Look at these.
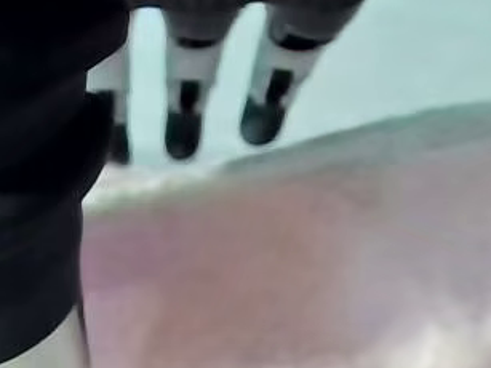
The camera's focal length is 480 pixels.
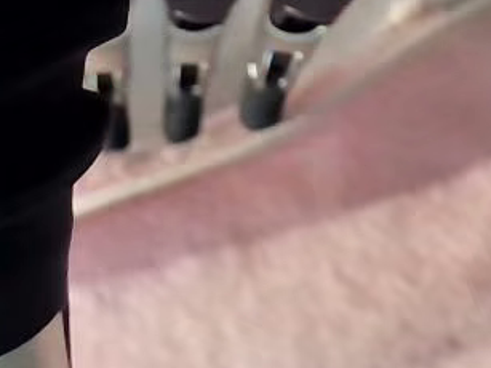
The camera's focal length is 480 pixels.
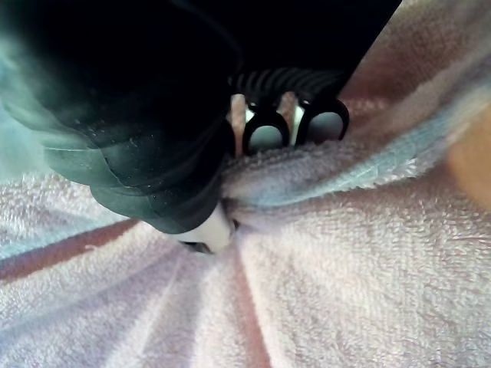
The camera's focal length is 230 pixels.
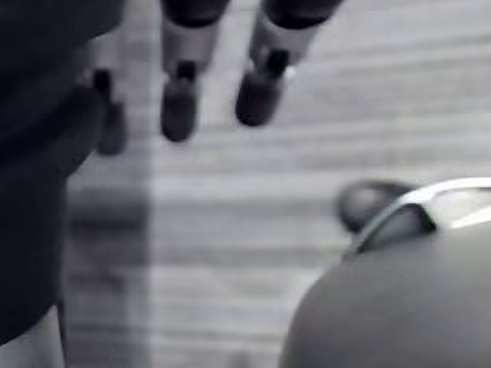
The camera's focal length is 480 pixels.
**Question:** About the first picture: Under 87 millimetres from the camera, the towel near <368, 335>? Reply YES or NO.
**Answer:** NO.

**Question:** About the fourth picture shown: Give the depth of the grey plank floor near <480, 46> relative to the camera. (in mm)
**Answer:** About 570 millimetres.

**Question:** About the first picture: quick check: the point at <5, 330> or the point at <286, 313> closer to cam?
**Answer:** The point at <5, 330>.

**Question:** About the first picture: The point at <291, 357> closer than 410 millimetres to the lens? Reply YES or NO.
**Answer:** YES.

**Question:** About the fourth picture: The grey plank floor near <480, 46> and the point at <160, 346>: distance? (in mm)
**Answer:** About 492 millimetres.

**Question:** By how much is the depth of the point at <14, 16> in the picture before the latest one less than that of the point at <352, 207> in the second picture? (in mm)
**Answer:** 197 millimetres.

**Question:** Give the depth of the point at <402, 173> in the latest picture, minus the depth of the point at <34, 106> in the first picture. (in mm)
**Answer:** 524 millimetres.

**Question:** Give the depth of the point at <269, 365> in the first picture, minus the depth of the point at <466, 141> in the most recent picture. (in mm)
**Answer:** -390 millimetres.

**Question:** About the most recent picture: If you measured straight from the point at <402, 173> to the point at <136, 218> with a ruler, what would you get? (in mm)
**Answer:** About 315 millimetres.

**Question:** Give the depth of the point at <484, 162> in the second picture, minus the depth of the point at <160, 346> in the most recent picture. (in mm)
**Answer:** -361 millimetres.

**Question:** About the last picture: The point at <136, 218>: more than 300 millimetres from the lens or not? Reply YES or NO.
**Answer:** YES.

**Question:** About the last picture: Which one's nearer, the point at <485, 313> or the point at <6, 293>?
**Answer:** The point at <6, 293>.

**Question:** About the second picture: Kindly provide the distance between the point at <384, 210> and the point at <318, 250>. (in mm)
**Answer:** About 34 millimetres.

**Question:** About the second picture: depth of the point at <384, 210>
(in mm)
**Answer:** About 231 millimetres.

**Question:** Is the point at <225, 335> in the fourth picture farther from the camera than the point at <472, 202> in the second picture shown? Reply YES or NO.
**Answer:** YES.

